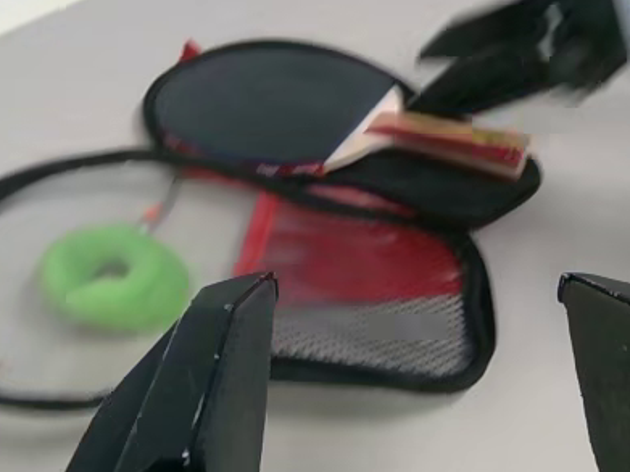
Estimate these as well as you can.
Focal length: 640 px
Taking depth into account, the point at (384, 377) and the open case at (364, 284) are 6.2 centimeters apart.
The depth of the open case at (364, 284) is 30.5 centimeters.
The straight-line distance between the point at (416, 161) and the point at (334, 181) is 5.5 centimeters.
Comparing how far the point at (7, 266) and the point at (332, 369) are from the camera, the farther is the point at (7, 266).
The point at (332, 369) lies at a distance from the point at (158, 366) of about 18.7 centimeters.
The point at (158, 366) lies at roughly 7.1 centimeters from the camera.
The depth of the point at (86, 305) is 28.3 centimeters.
